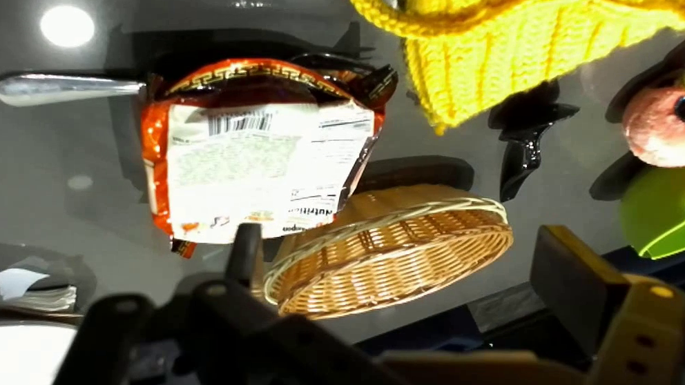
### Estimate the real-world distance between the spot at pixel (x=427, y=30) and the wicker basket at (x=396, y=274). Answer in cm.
28.2 cm.

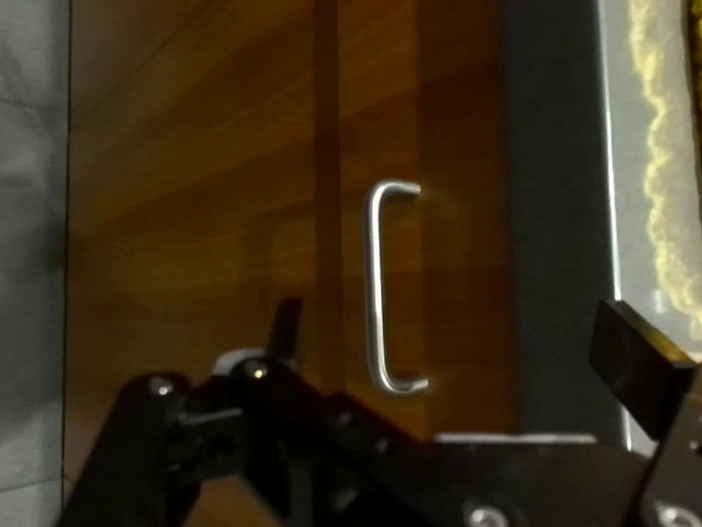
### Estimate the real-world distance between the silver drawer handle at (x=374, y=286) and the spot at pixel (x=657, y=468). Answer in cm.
16.8 cm.

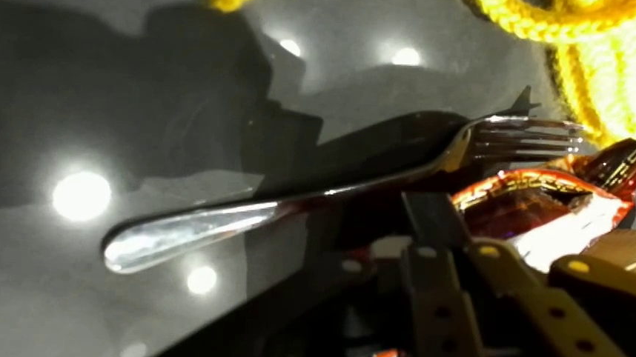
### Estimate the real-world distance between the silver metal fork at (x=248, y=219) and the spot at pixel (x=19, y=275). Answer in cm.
7.5 cm.

